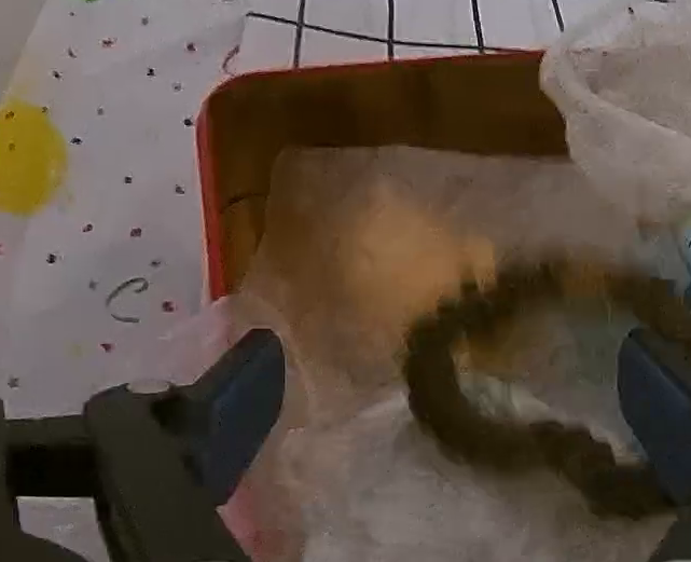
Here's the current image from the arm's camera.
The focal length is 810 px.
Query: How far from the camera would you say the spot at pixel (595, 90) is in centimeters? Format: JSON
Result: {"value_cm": 20.2}
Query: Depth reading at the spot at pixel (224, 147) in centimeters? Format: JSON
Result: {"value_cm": 21.4}
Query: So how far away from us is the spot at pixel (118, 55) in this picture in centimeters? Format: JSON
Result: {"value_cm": 30.8}
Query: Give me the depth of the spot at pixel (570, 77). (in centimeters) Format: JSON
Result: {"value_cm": 20.0}
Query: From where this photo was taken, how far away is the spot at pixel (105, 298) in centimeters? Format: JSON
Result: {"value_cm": 24.9}
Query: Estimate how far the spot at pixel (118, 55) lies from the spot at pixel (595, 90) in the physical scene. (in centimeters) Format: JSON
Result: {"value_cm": 19.5}
